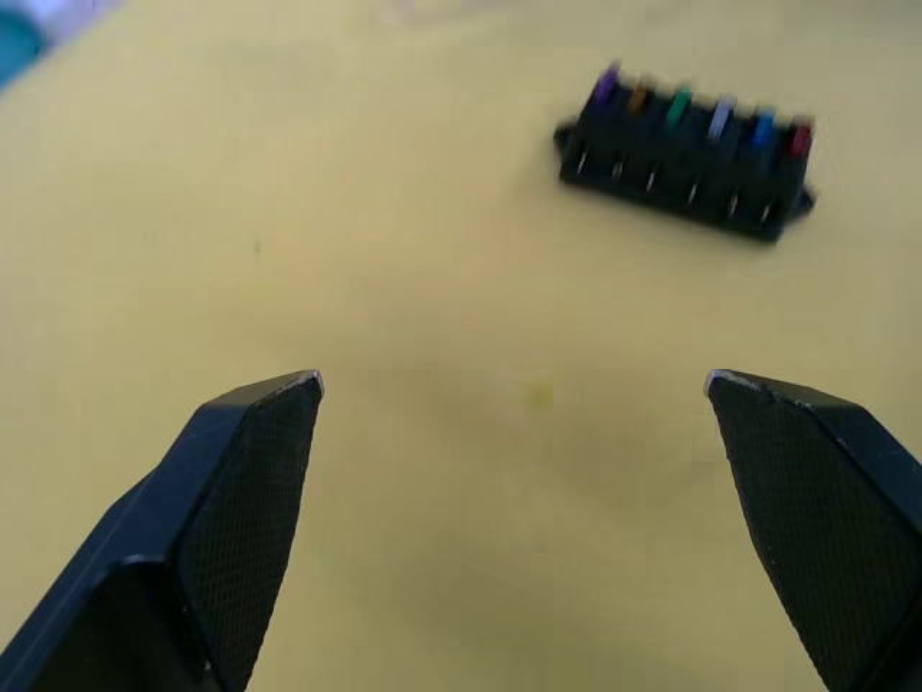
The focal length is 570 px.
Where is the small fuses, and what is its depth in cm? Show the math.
Position in the image: (699, 116)
Edge pixels: (566, 121), (805, 185)
Apparent size = sqrt((805 - 566)**2 + (185 - 121)**2) = 247 px
True size ~ 9.6 cm
Depth = focal length * true size / apparent size = 570 * 9.6 / 247 = 22.2 cm
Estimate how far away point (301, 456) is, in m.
0.09
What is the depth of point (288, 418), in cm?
8.5
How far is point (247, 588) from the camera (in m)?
0.07
